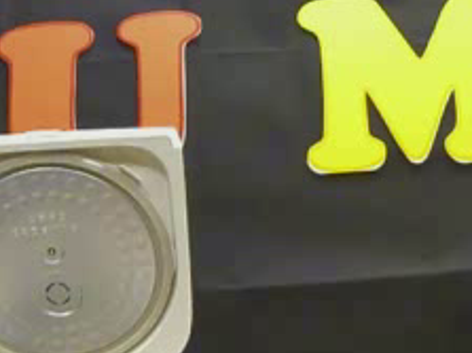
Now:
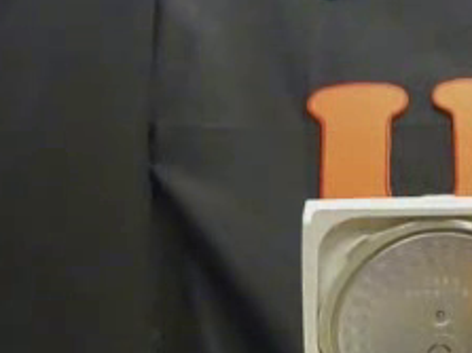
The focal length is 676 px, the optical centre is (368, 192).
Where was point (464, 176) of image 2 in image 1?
[146, 110]
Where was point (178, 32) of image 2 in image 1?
out of view
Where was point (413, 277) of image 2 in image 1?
[19, 215]
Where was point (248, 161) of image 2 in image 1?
out of view
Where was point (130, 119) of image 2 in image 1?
out of view
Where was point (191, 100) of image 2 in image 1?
out of view
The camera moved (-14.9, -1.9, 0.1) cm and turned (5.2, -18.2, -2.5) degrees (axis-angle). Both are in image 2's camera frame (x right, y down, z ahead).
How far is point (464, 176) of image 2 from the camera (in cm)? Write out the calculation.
In image 1: (146, 110)
Lens distortion: too large to triangulate
Depth by eye ≈ 96.8 cm
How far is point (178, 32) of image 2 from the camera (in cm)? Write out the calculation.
In image 1: out of view, so can't triangulate
Depth by eye ≈ 103.2 cm
